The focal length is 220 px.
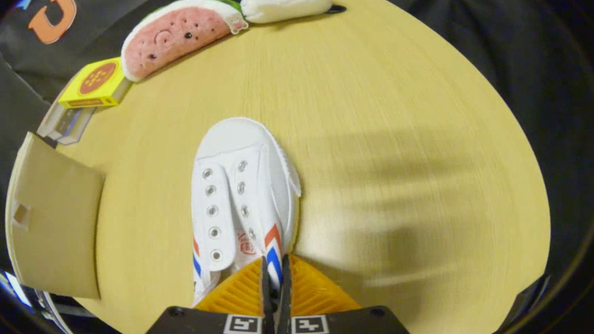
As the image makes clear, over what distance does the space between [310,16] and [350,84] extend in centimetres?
25.8

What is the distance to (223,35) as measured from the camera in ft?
1.133

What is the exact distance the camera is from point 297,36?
29.6 cm

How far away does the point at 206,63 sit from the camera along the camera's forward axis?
328mm

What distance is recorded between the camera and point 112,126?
343mm

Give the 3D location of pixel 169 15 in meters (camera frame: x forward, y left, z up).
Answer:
(0.256, 0.233, 0.326)

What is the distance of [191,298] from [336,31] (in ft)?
1.453

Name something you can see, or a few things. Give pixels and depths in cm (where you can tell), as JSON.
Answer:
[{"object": "wooden table", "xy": [386, 137], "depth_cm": 18.6}, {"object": "yellow small box", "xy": [95, 86]}, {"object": "watermelon-slice plush", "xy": [179, 37], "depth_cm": 29.8}, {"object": "white canvas shoe", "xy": [239, 191], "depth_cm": 15.0}]

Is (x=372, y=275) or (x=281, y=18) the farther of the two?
(x=281, y=18)

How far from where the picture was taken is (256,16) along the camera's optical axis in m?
0.306

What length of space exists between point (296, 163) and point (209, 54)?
32.8cm

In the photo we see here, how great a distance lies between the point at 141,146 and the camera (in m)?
0.273

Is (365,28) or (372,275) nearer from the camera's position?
(372,275)

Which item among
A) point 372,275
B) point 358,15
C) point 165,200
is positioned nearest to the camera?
point 372,275

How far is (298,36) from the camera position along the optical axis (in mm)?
295

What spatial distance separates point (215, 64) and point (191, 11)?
0.147 m

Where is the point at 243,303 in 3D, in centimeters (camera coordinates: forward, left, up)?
(8.4, 2.4, -7.6)

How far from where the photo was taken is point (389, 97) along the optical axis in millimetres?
204
